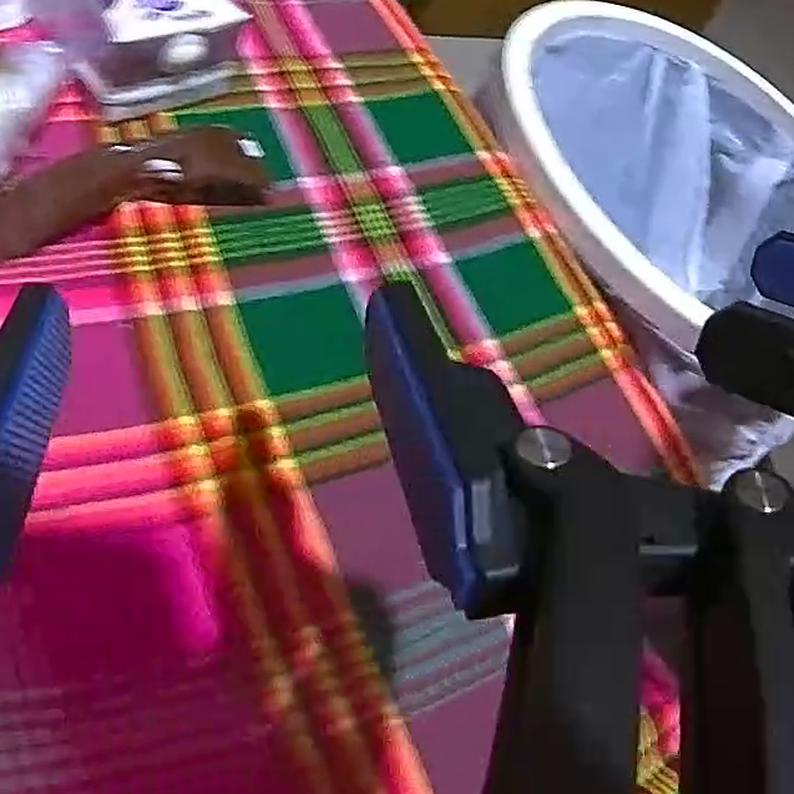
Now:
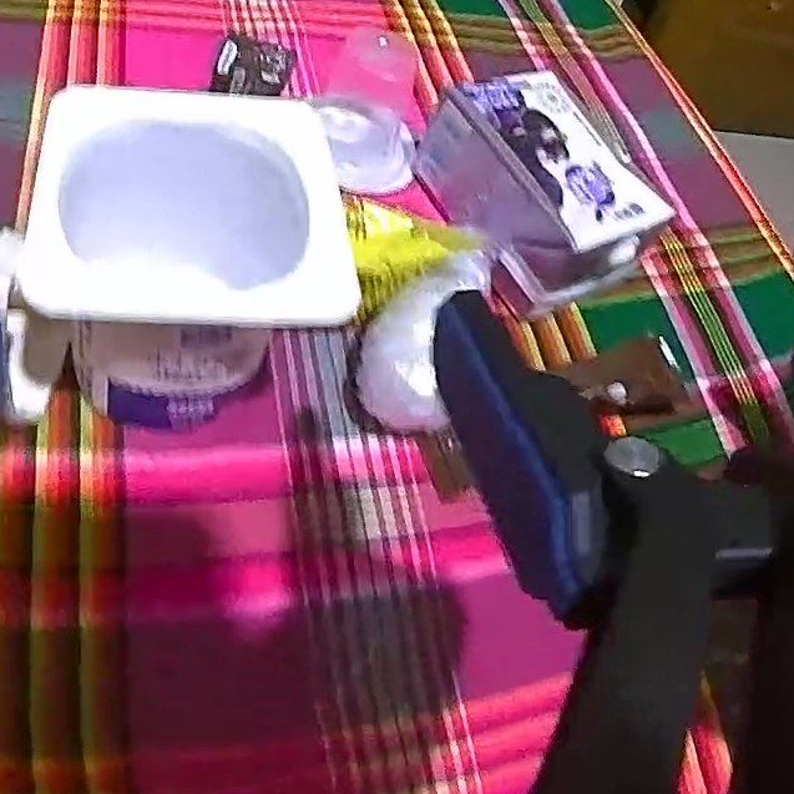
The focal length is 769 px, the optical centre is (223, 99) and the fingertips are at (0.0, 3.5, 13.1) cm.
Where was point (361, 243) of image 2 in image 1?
out of view
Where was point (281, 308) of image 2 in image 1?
out of view
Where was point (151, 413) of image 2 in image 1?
out of view
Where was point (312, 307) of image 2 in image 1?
out of view
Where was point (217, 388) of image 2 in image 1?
out of view
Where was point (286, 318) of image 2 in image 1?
out of view
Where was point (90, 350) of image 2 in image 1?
out of view
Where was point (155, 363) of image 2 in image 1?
out of view
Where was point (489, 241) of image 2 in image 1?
[65, 54]
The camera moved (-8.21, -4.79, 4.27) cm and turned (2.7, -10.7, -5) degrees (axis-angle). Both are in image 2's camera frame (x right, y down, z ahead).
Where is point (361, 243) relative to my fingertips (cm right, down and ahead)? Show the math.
Same point in image 1: out of view, so can't triangulate
Depth by eye ≈ 18.7 cm
Right of the camera = (x - centre x) * depth / focal length = (361 - 223) * 18.7 / 769 = 3.4 cm
Down from the camera = (y - centre y) * depth / focal length = (243 - 99) * 18.7 / 769 = 3.5 cm
Offset = (right, down, depth) - fingertips = (3.4, 3.5, 18.7) - (0.0, 3.5, 13.1) = (3.4, 0.0, 5.6) cm
Is that point where the fingertips would close? no
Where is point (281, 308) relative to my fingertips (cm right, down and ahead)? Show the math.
Same point in image 1: out of view, so can't triangulate
Depth by eye ≈ 13.4 cm
Right of the camera = (x - centre x) * depth / focal length = (281 - 223) * 13.4 / 769 = 1.0 cm
Down from the camera = (y - centre y) * depth / focal length = (308 - 99) * 13.4 / 769 = 3.6 cm
Offset = (right, down, depth) - fingertips = (1.0, 3.6, 13.4) - (0.0, 3.5, 13.1) = (1.0, 0.1, 0.3) cm
Is that point where the fingertips would close? yes
